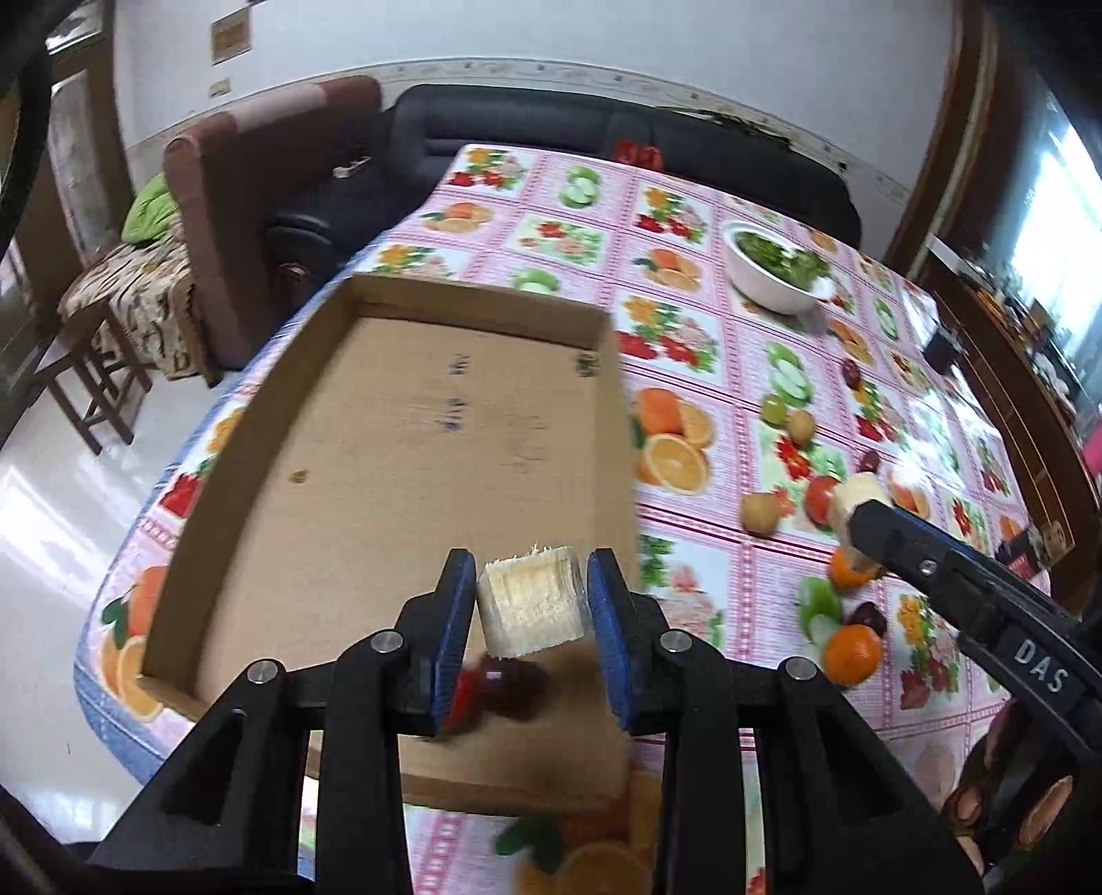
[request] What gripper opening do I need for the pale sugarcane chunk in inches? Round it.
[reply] 1
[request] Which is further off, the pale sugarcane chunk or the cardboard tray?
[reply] cardboard tray
